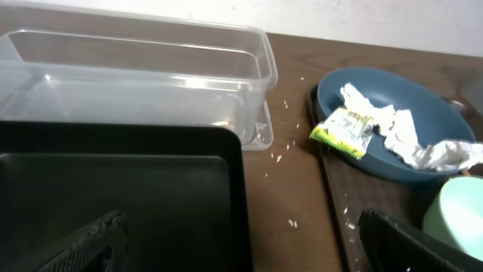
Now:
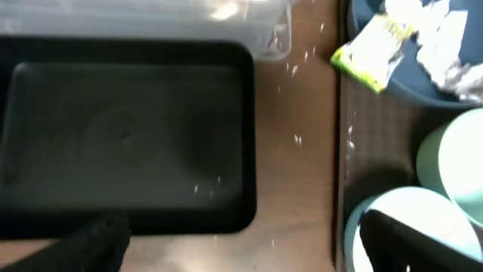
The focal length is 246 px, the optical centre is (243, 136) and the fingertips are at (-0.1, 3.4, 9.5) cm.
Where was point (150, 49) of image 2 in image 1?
[143, 134]
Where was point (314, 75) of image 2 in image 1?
[298, 163]
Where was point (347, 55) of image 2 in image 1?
[324, 130]
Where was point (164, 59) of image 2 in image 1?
[154, 146]
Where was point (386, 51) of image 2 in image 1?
[355, 130]
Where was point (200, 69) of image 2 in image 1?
[189, 156]
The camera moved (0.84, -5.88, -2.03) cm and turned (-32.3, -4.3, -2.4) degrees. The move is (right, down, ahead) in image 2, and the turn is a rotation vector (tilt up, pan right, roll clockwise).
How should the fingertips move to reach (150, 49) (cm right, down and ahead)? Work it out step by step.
Same point in image 1: (143, 134)
Lens distortion: small
Without the rotation = (143, 134) rotated by (32.3, 4.3, 2.4) degrees = (151, -25)
Disparity in y = -25 − 49 = -74 px
Pixels from centre = -25 − 136 = -161 px
Depth = (focal length × move down − pixels from centre × move ahead) / disparity = (246 × (-5.88) − (-161) × (-2.03)) / (-74) = (-1446.48 − 326.83) / (-74) = -1773.31 / (-74) = 24.0 cm
Right of the camera = (x − centre x) × depth / focal length = (150 − 243) × 24.0 / 246 = -9.1 cm
Down from the camera = (y − centre y) × depth / focal length = (49 − 136) × 24.0 / 246 = -8.5 cm
From the fingertips = (right, down, depth) − fingertips = (-9.1, -8.5, 24.0) − (-0.1, 3.4, 9.5) = (-9.0, -11.9, 14.5) cm
Would the fingertips close on that exact spot? no
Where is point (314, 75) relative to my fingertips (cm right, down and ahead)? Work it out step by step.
Same point in image 1: (298, 163)
Lens distortion: small
Without the rotation = (298, 163) rotated by (32.3, 4.3, 2.4) degrees = (327, 18)
Disparity in y = 18 − 75 = -57 px
Pixels from centre = 18 − 136 = -118 px
Depth = (focal length × move down − pixels from centre × move ahead) / disparity = (246 × (-5.88) − (-118) × (-2.03)) / (-57) = (-1446.48 − 239.54) / (-57) = -1686.02 / (-57) = 29.6 cm
Right of the camera = (x − centre x) × depth / focal length = (314 − 243) × 29.6 / 246 = 8.5 cm
Down from the camera = (y − centre y) × depth / focal length = (75 − 136) × 29.6 / 246 = -7.3 cm
From the fingertips = (right, down, depth) − fingertips = (8.5, -7.3, 29.6) − (-0.1, 3.4, 9.5) = (8.6, -10.7, 20.1) cm
Would the fingertips close on that exact spot? no
